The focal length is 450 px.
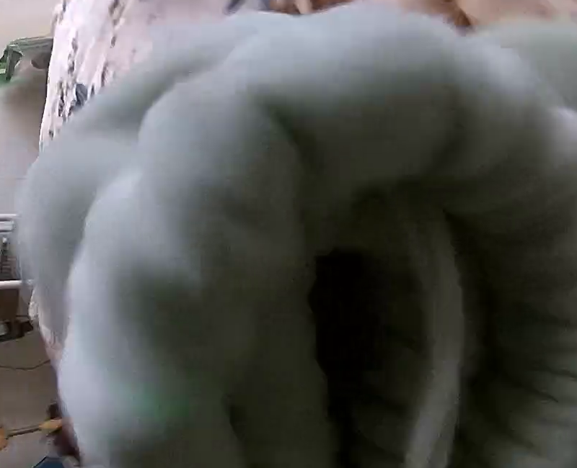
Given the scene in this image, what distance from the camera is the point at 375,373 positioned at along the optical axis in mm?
63

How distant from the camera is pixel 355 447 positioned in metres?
0.064

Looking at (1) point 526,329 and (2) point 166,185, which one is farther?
(1) point 526,329

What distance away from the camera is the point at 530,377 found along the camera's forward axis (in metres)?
0.064

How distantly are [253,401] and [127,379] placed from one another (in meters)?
0.017

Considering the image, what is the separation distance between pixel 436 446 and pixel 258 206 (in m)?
0.045

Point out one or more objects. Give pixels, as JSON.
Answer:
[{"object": "bunched waistband", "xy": [353, 288]}]

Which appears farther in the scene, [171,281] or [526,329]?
[526,329]

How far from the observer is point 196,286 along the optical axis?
4.3 centimetres

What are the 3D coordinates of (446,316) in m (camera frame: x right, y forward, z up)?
(0.022, 0.058, -0.011)

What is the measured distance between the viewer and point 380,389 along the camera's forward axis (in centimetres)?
6.3

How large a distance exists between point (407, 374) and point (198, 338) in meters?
0.032

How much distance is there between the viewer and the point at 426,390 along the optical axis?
59 mm

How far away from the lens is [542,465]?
6.1 centimetres

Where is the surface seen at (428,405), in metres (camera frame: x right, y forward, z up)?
(0.020, 0.059, -0.025)

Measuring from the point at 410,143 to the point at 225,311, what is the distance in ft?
0.088

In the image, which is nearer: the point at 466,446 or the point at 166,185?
the point at 166,185

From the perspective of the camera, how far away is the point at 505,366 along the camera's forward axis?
67 mm
